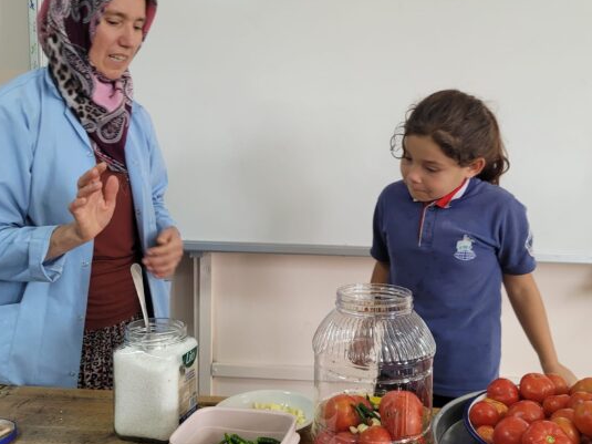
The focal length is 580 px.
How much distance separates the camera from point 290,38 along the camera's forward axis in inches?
76.0

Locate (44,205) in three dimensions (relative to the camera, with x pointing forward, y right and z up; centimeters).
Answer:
(130, -55, 4)

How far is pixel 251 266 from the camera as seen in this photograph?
2118mm

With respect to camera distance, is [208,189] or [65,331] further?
[208,189]

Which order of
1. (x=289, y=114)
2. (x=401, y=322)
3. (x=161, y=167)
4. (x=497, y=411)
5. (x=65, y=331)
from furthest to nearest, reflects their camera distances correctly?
(x=289, y=114)
(x=161, y=167)
(x=65, y=331)
(x=401, y=322)
(x=497, y=411)

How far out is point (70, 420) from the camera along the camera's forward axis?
102 cm

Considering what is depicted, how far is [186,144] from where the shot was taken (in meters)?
2.03

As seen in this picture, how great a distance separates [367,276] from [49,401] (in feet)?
3.91

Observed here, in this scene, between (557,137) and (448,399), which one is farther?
(557,137)

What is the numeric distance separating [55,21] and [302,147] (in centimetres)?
87

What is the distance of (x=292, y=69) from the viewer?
6.38 ft

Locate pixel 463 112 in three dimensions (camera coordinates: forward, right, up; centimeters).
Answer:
(130, 38, 25)

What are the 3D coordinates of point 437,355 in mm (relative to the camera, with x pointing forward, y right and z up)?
(1353, 336, -317)

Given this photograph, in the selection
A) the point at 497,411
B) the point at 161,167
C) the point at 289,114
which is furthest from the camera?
the point at 289,114

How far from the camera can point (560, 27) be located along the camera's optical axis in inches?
71.1

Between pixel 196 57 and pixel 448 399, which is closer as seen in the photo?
pixel 448 399

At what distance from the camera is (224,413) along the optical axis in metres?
0.93

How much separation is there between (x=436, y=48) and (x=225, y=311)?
118 centimetres

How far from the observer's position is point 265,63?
1952mm

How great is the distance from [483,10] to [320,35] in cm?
53

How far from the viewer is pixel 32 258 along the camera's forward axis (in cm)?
119

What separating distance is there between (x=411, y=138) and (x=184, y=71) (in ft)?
3.28

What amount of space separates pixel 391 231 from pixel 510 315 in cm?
83
